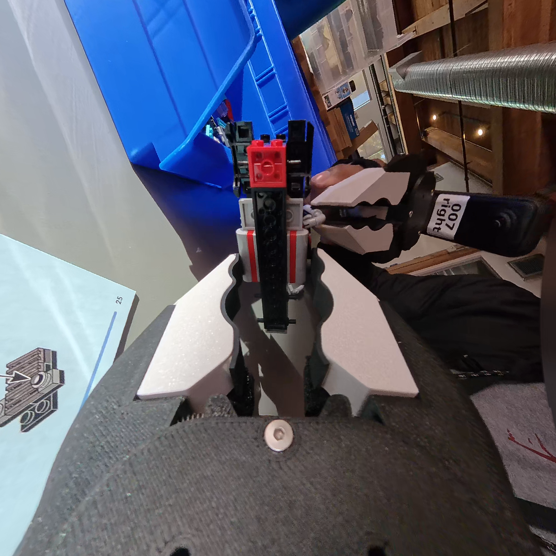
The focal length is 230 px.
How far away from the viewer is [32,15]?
12.2 centimetres

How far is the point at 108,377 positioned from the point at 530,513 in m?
0.34

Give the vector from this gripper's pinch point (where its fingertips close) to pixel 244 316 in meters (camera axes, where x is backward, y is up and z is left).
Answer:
(-0.052, -0.050, 0.029)

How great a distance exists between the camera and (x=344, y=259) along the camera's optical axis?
328mm

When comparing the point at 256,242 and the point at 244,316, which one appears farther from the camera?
the point at 244,316

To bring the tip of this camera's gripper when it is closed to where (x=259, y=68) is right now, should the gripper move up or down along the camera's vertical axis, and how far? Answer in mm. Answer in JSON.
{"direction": "up", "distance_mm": 243}

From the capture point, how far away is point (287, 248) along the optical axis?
0.12 m

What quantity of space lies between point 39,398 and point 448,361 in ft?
1.28

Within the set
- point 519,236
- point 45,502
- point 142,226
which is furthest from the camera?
point 519,236

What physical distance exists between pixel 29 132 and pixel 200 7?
0.09m

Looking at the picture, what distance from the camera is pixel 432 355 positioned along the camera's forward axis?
73mm

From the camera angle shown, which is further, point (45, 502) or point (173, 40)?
point (173, 40)

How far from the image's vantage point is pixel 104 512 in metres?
0.04

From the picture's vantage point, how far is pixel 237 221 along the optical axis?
0.25 metres

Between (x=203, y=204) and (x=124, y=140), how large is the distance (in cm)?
7.0

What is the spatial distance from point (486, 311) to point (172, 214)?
40.8cm

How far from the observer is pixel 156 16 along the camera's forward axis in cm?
11.2

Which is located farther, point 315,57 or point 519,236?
point 315,57

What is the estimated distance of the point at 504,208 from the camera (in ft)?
0.60

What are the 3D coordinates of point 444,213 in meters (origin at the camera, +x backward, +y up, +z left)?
(-0.224, 0.062, -0.160)

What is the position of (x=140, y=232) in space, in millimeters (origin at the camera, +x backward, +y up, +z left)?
(-138, 27, 81)

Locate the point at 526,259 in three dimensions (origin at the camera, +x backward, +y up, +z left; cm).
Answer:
(-340.6, 27.7, -363.4)

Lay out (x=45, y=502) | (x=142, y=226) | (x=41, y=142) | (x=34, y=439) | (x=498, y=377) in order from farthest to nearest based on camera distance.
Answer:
(x=498, y=377) > (x=142, y=226) > (x=41, y=142) > (x=34, y=439) > (x=45, y=502)

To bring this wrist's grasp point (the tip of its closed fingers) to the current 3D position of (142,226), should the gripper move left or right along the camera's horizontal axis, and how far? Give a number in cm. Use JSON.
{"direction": "left", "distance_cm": 8.2}

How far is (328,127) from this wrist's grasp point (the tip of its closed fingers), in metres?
1.57

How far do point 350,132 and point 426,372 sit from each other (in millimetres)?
1724

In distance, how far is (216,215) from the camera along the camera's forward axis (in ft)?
0.71
